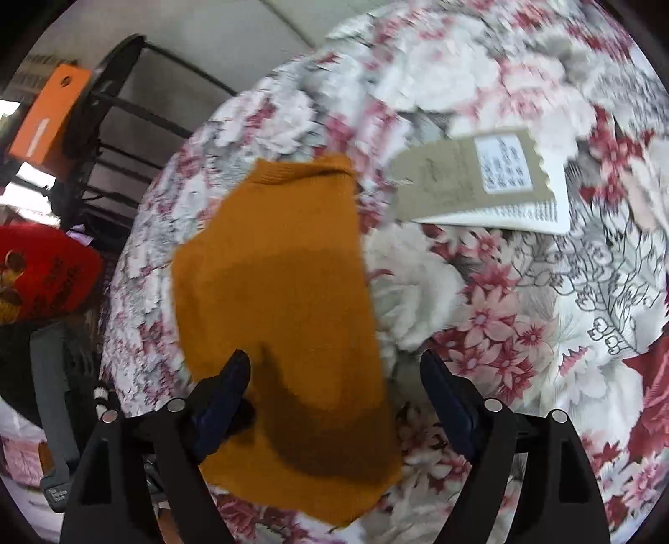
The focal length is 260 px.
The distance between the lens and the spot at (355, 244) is 0.142 m.
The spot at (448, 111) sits 0.122 m from the camera.
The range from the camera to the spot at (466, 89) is 0.113 m.
